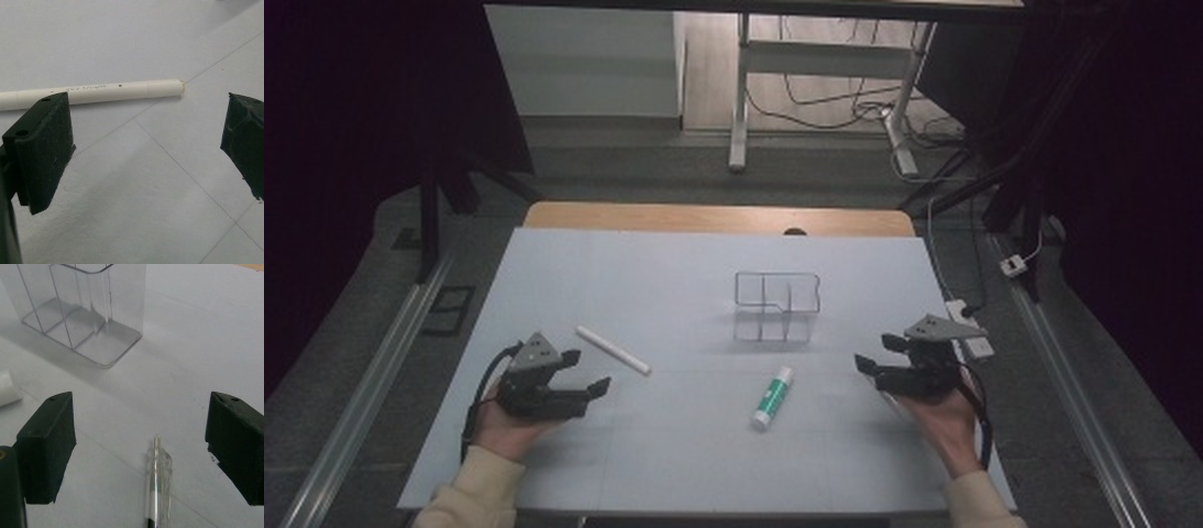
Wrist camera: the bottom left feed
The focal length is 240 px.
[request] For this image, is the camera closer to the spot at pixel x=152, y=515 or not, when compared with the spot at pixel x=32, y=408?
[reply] Yep.
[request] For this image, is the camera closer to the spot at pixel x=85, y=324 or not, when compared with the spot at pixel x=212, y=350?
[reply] Yep.
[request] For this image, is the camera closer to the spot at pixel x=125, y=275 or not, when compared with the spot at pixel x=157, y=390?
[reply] Yep.
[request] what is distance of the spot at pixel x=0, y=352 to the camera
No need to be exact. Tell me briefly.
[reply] Estimated at 23 cm.
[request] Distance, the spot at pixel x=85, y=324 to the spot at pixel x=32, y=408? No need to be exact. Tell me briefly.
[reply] About 8 cm, straight-line.
